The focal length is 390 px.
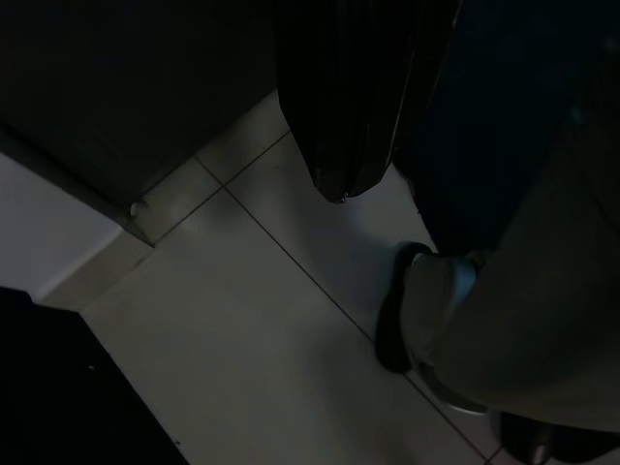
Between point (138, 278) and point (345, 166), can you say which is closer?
point (345, 166)

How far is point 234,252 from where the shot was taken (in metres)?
0.581

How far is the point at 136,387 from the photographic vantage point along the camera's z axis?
0.544 m

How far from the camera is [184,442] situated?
1.716 ft

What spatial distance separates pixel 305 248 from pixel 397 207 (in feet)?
0.492

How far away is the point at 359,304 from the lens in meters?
0.552

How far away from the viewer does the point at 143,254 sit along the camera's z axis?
57.7 centimetres

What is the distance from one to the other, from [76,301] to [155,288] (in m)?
0.111

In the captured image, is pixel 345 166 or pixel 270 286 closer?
pixel 345 166

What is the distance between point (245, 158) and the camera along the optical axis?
0.604 meters

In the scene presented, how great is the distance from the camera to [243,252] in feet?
1.903

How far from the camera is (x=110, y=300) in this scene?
57.9 cm

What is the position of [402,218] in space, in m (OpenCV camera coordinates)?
(0.136, -0.032, 0.569)

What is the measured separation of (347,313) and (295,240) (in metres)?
0.130

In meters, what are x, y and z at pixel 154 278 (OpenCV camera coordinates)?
(-0.238, 0.059, 0.584)

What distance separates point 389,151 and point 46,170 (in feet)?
1.457

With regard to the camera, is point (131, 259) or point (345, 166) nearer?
point (345, 166)

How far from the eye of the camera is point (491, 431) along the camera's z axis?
1.692ft

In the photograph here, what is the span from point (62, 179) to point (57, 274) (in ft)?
0.483

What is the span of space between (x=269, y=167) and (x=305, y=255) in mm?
151

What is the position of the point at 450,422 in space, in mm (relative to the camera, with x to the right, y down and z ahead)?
(190, 248, 517)
